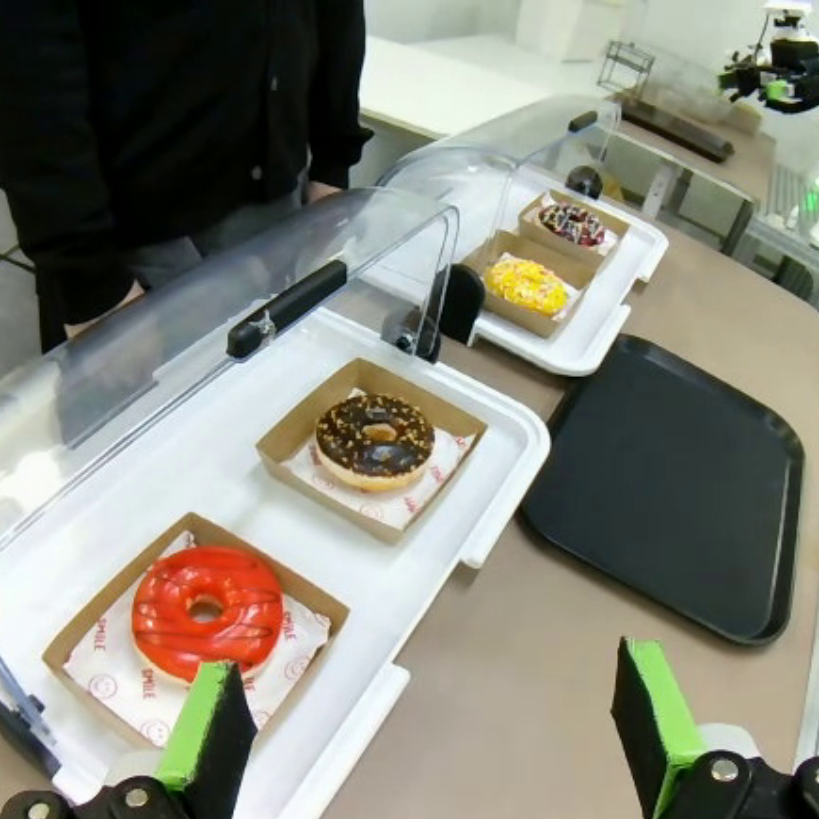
Reading the picture upward from its lower edge, which comes last, the yellow donut @ (520, 281) or the red donut @ (224, 578)?
[A] the red donut [B] the yellow donut
-> B
If the gripper drifted off the yellow donut @ (520, 281) and ended up over the chocolate donut @ (375, 441), which way did it drift, right or left?
[A] right [B] left
-> B
Does the red donut @ (224, 578) lie within pixel columns 0 to width / 2?
[A] yes [B] no
-> A
Scanning the picture left to right like English text, which would you reach first, the chocolate donut @ (375, 441) or the yellow donut @ (520, 281)?
[A] the yellow donut [B] the chocolate donut
-> B
To find the black tray @ (667, 484) in a copy of this photo flipped top-to-bottom, should you look on the left or right?
[A] right [B] left
-> A
Would it be accurate to say the yellow donut @ (520, 281) is farther from the camera than the red donut @ (224, 578)?
[A] yes [B] no
-> A
